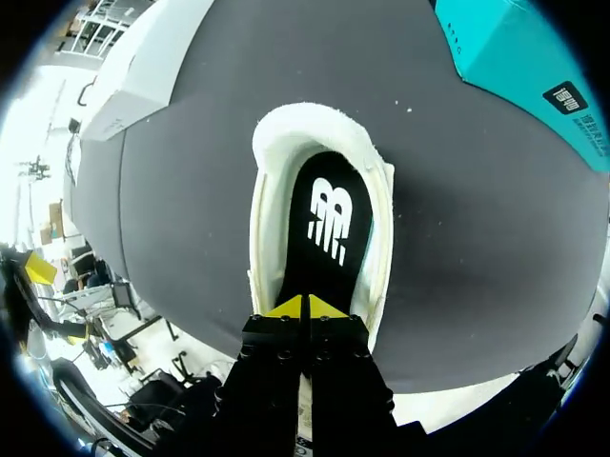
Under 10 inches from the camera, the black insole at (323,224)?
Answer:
yes
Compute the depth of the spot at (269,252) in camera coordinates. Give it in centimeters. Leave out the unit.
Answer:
12.7
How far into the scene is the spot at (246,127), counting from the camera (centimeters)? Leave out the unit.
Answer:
19.2
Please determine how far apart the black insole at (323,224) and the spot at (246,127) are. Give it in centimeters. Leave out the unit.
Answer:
13.9
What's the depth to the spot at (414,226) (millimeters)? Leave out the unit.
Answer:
162
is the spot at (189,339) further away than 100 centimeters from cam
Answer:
yes
